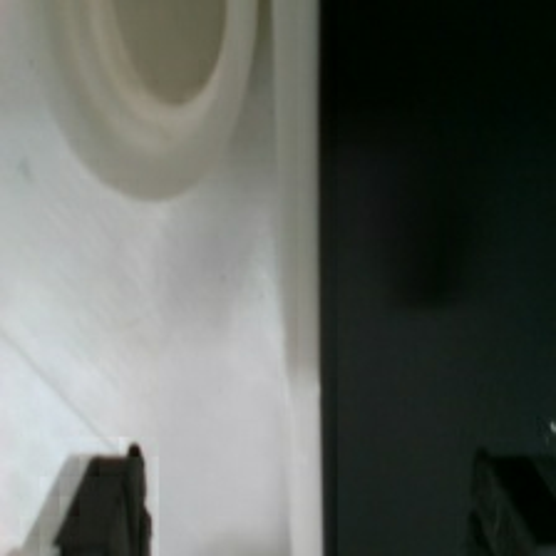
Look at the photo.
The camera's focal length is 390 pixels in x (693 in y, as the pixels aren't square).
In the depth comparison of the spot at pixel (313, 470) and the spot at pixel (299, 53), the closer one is the spot at pixel (299, 53).
